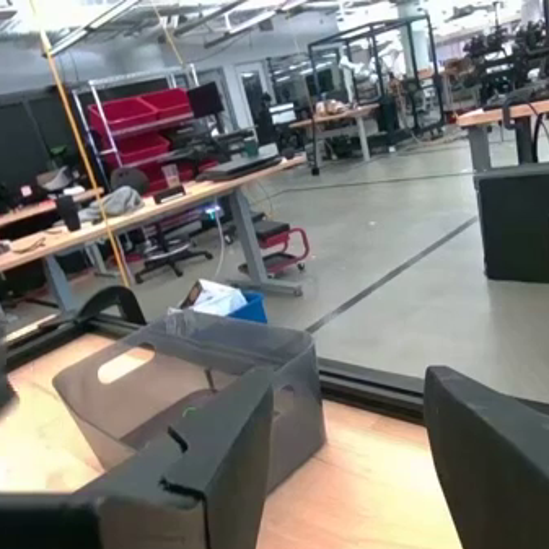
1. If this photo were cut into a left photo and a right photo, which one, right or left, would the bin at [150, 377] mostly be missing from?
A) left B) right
B
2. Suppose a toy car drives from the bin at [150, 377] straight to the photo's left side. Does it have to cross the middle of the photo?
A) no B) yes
A
